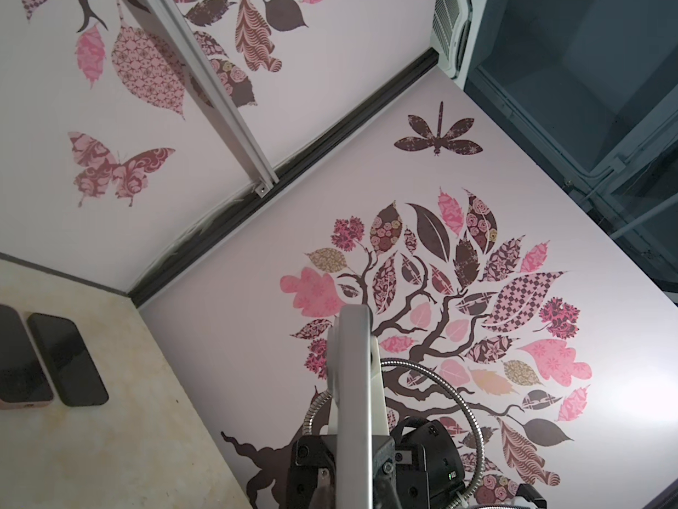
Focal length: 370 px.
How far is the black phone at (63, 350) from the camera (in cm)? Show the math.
Actual size ≈ 15.0 cm
Opposite edges: (47, 315), (88, 406)
Apparent size = √((88 - 47)² + (406 - 315)²) = 100 px
Distance = focal length · actual size / apparent size = 370 · 15.0 / 100 = 55.5 cm
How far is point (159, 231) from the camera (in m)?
0.831
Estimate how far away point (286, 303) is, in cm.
87.5
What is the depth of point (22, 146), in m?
0.526
